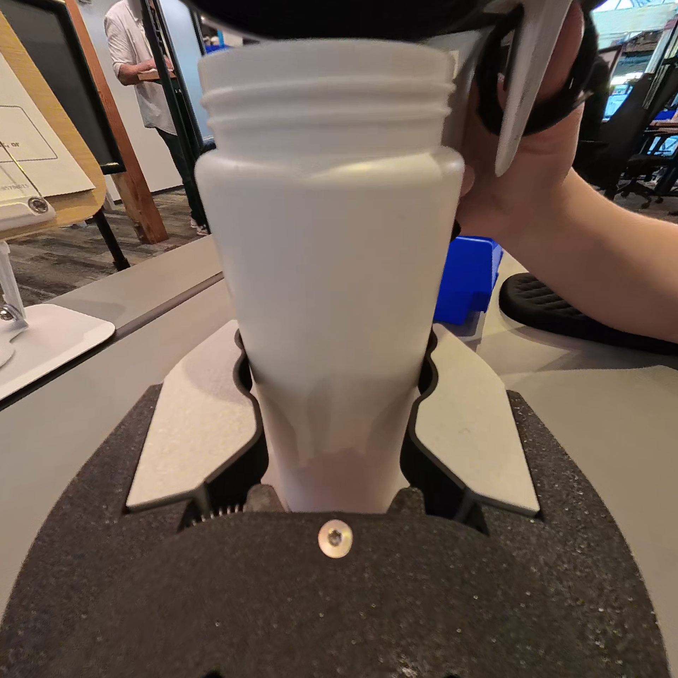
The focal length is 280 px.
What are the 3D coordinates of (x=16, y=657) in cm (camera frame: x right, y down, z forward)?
(-4.5, 4.4, 4.0)

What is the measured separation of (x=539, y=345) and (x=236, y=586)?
13.69 inches

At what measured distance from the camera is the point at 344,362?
80 millimetres

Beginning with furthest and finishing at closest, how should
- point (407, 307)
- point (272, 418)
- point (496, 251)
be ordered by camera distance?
point (496, 251)
point (272, 418)
point (407, 307)

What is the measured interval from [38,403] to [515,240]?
1.335ft

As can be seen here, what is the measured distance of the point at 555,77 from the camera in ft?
0.316

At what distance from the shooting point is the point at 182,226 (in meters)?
3.131

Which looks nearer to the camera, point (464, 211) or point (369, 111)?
point (369, 111)

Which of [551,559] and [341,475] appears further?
[341,475]

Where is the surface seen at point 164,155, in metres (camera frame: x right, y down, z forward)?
(-2.627, -2.765, 4.287)

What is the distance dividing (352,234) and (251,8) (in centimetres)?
5.4

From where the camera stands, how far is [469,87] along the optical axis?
0.411 ft

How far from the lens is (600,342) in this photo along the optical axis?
306 mm

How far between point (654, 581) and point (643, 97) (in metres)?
2.228

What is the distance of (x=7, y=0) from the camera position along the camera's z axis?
1.678 ft

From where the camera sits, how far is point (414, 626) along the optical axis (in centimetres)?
4.0

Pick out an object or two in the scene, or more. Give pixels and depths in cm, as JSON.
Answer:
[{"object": "blue bin", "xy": [466, 279], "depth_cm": 29.2}, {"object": "black lid", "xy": [341, 16], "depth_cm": 6.9}, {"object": "grey table", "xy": [91, 403], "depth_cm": 24.5}, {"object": "white plastic bottle", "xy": [330, 256], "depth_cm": 6.2}]

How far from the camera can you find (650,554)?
15.7 cm
